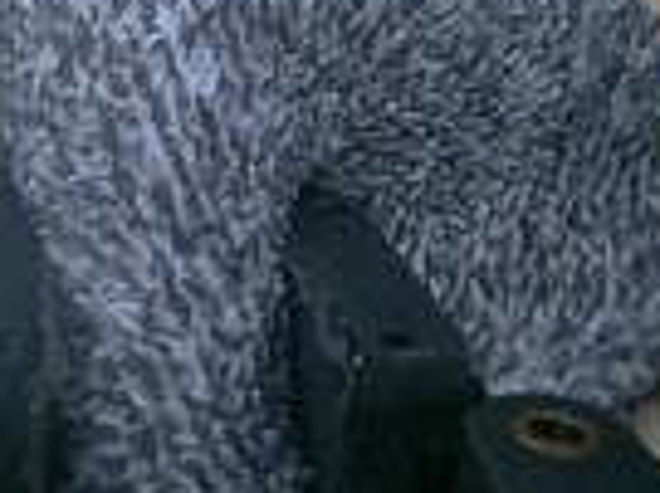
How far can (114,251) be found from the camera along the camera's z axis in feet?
0.254

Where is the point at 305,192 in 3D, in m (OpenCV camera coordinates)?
(-0.002, -0.005, 0.093)

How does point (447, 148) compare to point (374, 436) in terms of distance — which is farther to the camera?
point (447, 148)

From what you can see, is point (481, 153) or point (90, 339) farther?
point (481, 153)

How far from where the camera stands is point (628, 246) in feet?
0.339

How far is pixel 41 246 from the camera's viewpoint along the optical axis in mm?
81

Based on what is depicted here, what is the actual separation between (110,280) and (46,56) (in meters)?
0.020

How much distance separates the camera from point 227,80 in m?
0.083

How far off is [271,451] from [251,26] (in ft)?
0.109

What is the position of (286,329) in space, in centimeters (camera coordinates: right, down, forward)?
(-0.4, 0.6, 8.4)

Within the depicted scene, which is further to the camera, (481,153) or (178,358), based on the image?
(481,153)

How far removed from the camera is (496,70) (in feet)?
0.317

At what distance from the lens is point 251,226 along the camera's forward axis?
0.273 feet

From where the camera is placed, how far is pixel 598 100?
0.104m

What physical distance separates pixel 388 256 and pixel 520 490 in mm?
24

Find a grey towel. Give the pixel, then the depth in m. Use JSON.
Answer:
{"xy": [237, 56], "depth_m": 0.084}

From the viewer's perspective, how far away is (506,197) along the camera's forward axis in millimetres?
102
